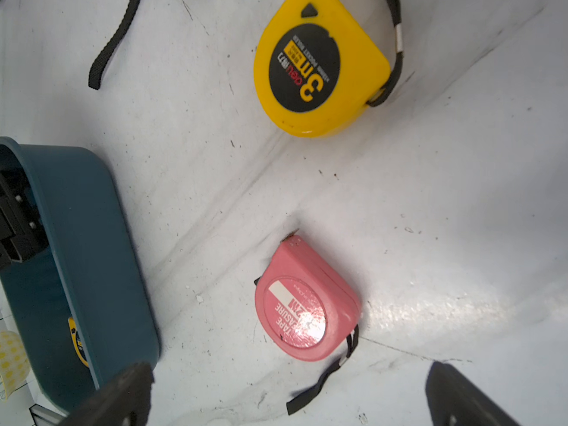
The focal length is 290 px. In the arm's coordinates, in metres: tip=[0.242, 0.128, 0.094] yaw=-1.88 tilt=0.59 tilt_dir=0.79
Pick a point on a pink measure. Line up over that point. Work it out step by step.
Pink measure: at (305, 300)
Where the gripper would land: (365, 281)
Error right in the picture ≈ -0.027 m
Error up in the picture ≈ -0.010 m
Picture right, in the arm's axes = (cos(yaw), sin(yaw)) = (cos(-1.88), sin(-1.88)) = (-0.304, -0.953)
Picture up, in the arm's axes = (-sin(yaw), cos(yaw)) = (0.953, -0.304)
Move = error right * picture right + error up * picture up = -0.027 * (-0.304, -0.953) + (-0.010) * (0.953, -0.304) = (-0.001, 0.029) m
Goal = tip + move = (0.242, 0.128) + (-0.001, 0.029) = (0.241, 0.157) m
Length of the move = sqrt((-0.001)^2 + 0.029^2) = 0.029 m
Lined up before the move (within 0.02 m)? 0.029 >= 0.02, so no
